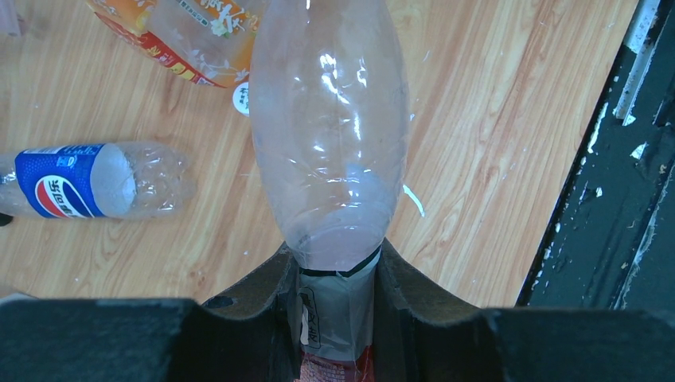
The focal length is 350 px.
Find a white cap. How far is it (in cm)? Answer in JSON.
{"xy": [239, 97], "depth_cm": 30.7}
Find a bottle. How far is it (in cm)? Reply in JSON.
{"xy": [120, 181], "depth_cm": 28.0}
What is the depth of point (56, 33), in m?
0.35
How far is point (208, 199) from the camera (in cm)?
32.5
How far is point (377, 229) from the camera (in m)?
0.10
